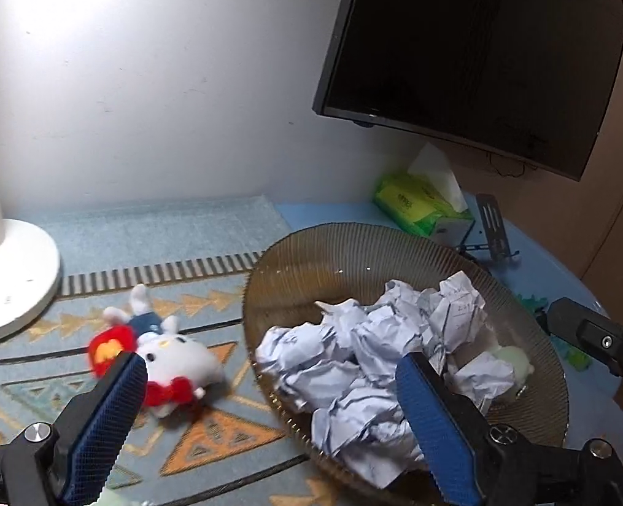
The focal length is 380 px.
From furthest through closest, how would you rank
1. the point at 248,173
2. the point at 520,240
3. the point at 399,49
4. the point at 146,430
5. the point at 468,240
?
the point at 468,240 → the point at 520,240 → the point at 248,173 → the point at 399,49 → the point at 146,430

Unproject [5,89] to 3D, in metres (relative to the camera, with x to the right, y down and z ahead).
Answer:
(-0.273, -0.153, 0.234)

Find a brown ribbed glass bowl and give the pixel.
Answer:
(321, 250)

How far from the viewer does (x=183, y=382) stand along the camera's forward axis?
0.672 ft

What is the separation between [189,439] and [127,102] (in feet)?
1.005

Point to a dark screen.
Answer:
[475, 11]

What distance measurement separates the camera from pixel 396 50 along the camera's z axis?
0.321m

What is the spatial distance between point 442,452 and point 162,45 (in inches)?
14.77

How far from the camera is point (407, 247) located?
1.188ft

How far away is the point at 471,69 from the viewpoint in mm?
387

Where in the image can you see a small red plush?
(110,346)

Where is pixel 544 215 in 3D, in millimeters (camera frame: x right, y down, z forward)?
(775, -123, 1072)

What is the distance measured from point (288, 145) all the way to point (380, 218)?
0.192m

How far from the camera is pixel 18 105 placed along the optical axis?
251 millimetres

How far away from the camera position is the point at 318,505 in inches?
7.69

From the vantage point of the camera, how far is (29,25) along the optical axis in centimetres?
21.6

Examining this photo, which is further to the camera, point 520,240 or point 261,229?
point 520,240

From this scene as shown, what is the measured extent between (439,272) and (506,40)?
32.2 centimetres

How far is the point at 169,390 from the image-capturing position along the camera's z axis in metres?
0.199

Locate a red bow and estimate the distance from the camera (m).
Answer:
(181, 390), 0.203 m

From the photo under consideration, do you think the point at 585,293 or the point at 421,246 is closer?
the point at 421,246
